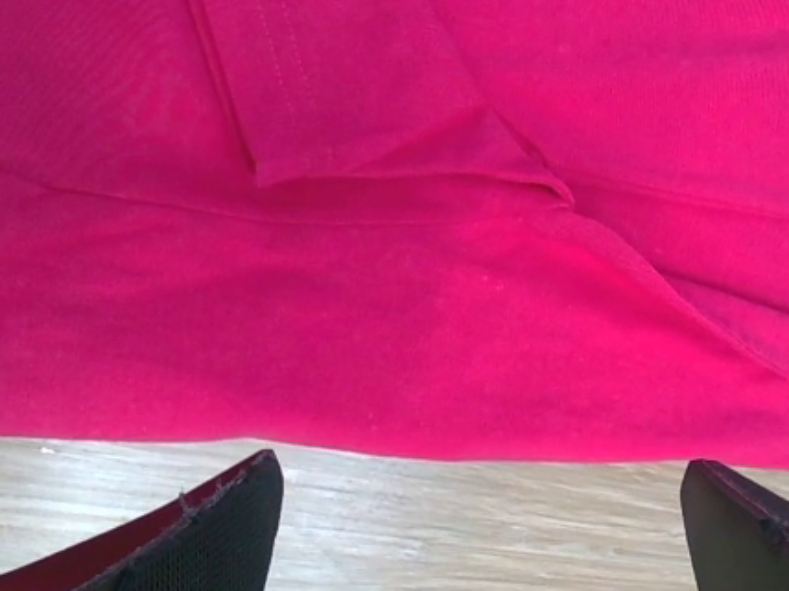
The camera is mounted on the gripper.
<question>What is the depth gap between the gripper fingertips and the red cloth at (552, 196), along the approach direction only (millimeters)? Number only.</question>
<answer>127</answer>
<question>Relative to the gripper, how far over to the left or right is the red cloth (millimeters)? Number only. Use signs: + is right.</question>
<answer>21</answer>
